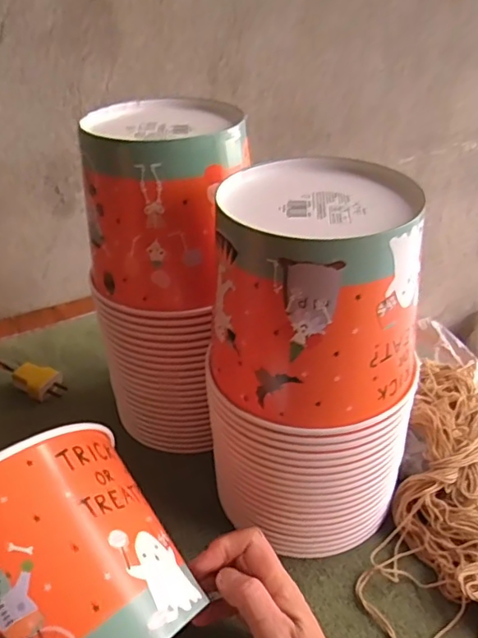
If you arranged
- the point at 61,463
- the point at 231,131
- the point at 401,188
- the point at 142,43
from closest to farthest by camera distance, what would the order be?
the point at 61,463 → the point at 401,188 → the point at 231,131 → the point at 142,43

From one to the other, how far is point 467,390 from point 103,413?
384 mm

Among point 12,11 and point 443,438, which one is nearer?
point 443,438

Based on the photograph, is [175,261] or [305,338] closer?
[305,338]

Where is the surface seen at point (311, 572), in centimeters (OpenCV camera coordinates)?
(6.0, 21.0, 42.6)

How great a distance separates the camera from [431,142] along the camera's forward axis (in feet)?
3.501

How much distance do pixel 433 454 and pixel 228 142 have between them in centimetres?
31.3

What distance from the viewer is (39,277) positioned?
0.769 meters

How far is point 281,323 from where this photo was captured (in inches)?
12.93

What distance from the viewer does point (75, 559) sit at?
286 millimetres

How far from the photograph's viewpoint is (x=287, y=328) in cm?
32.8

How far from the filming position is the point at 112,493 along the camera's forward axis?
1.072 feet

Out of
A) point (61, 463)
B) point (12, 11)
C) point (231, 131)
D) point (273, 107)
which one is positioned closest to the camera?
point (61, 463)

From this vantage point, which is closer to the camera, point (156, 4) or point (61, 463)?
point (61, 463)

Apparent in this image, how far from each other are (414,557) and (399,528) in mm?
26

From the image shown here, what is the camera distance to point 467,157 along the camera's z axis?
1103 millimetres

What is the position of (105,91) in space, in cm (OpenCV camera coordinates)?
(-16.4, -27.8, 71.6)

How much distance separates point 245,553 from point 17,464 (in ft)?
0.515

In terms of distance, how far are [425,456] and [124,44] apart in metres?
0.592

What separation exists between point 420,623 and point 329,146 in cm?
75.3

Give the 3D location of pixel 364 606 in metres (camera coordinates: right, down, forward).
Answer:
(0.098, 0.224, 0.398)

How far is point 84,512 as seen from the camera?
303mm

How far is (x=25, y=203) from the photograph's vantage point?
71.8 centimetres
